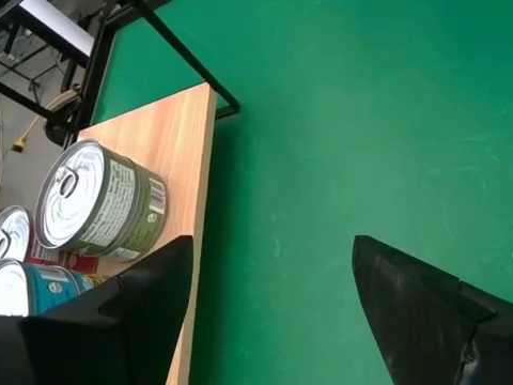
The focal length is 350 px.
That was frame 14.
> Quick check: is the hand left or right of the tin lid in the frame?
right
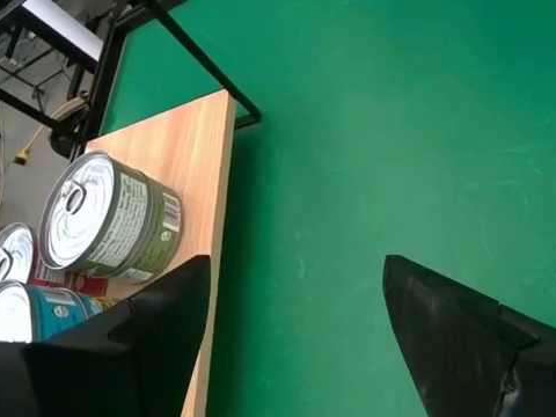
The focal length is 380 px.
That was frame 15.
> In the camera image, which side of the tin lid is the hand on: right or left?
right
